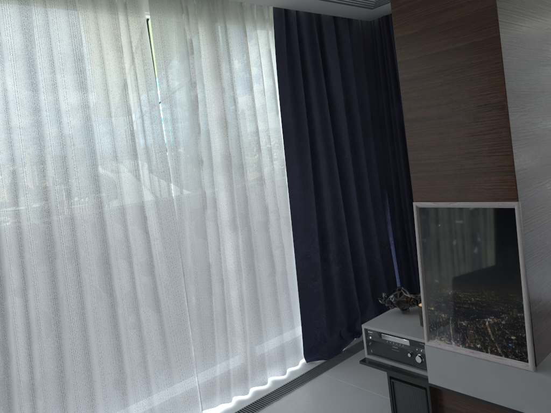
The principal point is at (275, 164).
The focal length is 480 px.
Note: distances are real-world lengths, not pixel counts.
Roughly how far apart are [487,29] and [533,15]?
0.41 m

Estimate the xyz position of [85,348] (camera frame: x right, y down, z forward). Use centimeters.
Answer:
(-96, 94, 241)

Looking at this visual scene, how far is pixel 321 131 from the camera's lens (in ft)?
12.0

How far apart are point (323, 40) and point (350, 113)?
2.07ft

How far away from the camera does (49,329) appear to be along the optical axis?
91.1 inches

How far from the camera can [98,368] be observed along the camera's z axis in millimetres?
2483

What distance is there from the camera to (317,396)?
2.94 metres

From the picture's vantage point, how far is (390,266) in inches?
162

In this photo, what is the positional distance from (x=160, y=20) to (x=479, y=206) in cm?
203

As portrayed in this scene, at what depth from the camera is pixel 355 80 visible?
4023 mm

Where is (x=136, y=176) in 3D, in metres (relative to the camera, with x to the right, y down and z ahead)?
(-0.76, 0.07, 2.62)

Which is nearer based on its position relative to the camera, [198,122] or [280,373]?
[198,122]

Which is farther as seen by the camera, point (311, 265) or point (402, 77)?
point (311, 265)

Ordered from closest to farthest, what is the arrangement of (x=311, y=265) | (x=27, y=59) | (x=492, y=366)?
(x=492, y=366), (x=27, y=59), (x=311, y=265)

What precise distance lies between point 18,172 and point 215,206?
3.71 ft

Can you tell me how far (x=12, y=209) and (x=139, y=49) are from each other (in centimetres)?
110

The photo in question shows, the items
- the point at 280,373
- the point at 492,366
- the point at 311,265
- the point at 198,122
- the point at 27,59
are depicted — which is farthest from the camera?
the point at 311,265

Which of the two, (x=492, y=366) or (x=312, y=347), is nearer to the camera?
(x=492, y=366)

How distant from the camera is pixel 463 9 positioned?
206 centimetres

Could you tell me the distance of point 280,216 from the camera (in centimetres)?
340

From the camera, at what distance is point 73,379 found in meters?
2.39

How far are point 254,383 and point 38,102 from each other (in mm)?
2178

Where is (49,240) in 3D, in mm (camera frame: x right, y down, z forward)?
(-1094, 371, 2303)
